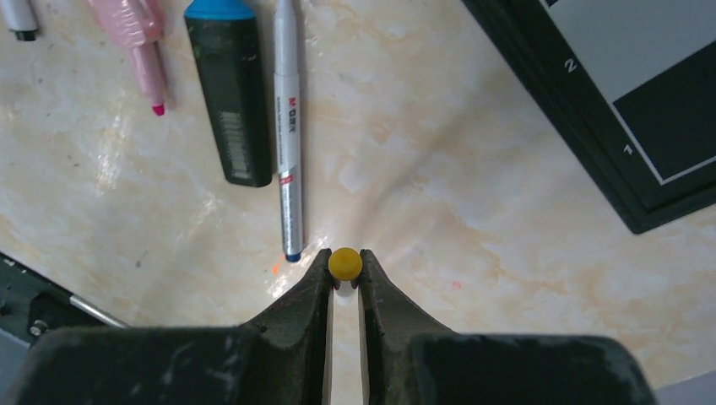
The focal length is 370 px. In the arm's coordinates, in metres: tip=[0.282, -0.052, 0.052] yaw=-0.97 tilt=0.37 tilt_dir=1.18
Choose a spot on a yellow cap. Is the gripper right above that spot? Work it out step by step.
Yellow cap: at (344, 261)
Where the gripper would land: (365, 207)
Offset right in the picture: about 0.004 m
Offset up in the picture: about 0.014 m (measured in the arm's xy plane; from this camera angle, the point appears below the landing spot)
Picture right, in the arm's axes = (cos(yaw), sin(yaw)) = (cos(-0.97), sin(-0.97)) = (0.565, -0.825)
Picture up, in the arm's axes = (-sin(yaw), cos(yaw)) = (0.825, 0.565)
Move = offset right * picture right + offset up * picture up = 0.004 * (0.565, -0.825) + 0.014 * (0.825, 0.565) = (0.014, 0.005) m
Target = tip + move = (0.282, -0.052) + (0.014, 0.005) = (0.296, -0.047) m
Length of the move = sqrt(0.014^2 + 0.005^2) = 0.015 m
Lined up (within 0.02 m)? 0.015 < 0.02, so yes
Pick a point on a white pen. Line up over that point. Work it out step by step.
White pen: at (287, 103)
Where the gripper would land: (365, 207)
Offset right in the picture: about -0.031 m
Offset up in the picture: about 0.053 m
Picture right, in the arm's axes = (cos(yaw), sin(yaw)) = (cos(-0.97), sin(-0.97)) = (0.565, -0.825)
Picture up, in the arm's axes = (-sin(yaw), cos(yaw)) = (0.825, 0.565)
Move = offset right * picture right + offset up * picture up = -0.031 * (0.565, -0.825) + 0.053 * (0.825, 0.565) = (0.026, 0.056) m
Target = tip + move = (0.282, -0.052) + (0.026, 0.056) = (0.308, 0.004) m
Length of the move = sqrt(0.026^2 + 0.056^2) = 0.062 m
Lined up to begin with (within 0.02 m)? 0.062 >= 0.02, so no
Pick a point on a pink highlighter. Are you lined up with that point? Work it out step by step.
Pink highlighter: at (130, 18)
Where the gripper would land: (365, 207)
Offset right in the picture: about -0.092 m
Offset up in the picture: about 0.082 m
Picture right, in the arm's axes = (cos(yaw), sin(yaw)) = (cos(-0.97), sin(-0.97)) = (0.565, -0.825)
Picture up, in the arm's axes = (-sin(yaw), cos(yaw)) = (0.825, 0.565)
Move = offset right * picture right + offset up * picture up = -0.092 * (0.565, -0.825) + 0.082 * (0.825, 0.565) = (0.016, 0.122) m
Target = tip + move = (0.282, -0.052) + (0.016, 0.122) = (0.298, 0.070) m
Length of the move = sqrt(0.016^2 + 0.122^2) = 0.123 m
Lined up (within 0.02 m)? 0.123 >= 0.02, so no
